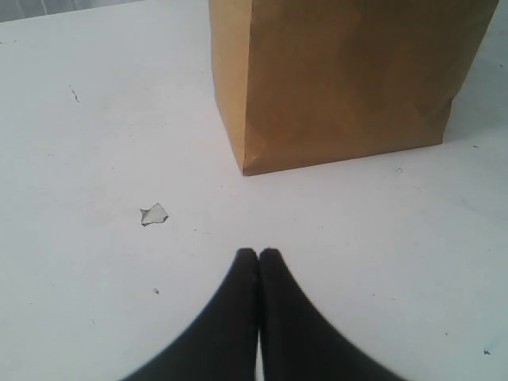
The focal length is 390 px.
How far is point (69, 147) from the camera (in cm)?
36.7
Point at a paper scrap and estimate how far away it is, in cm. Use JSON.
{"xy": [152, 215], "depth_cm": 30.6}
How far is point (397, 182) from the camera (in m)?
0.343
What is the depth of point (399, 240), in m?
0.292
